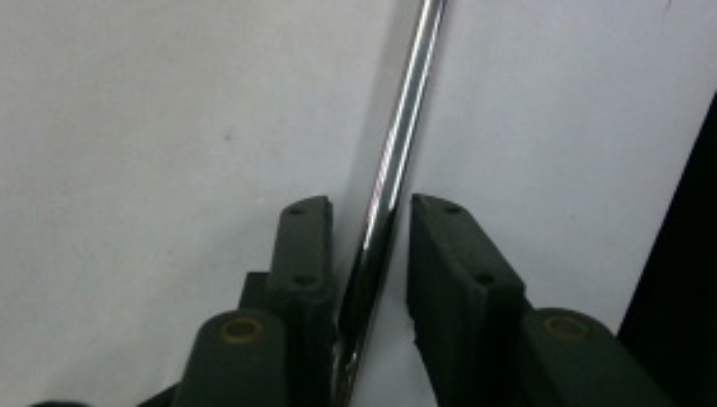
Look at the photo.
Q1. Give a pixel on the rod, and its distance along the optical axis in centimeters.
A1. <408, 90>, 11.4cm

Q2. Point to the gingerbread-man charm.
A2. I can't answer that: there isn't a gingerbread-man charm in the photo.

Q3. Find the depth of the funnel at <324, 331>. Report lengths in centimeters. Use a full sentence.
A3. I don't see a funnel.

